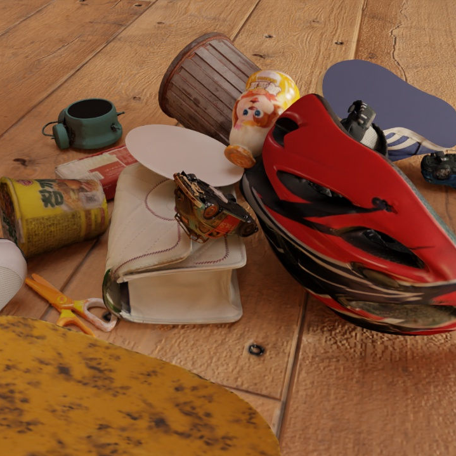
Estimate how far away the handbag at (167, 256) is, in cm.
62.6
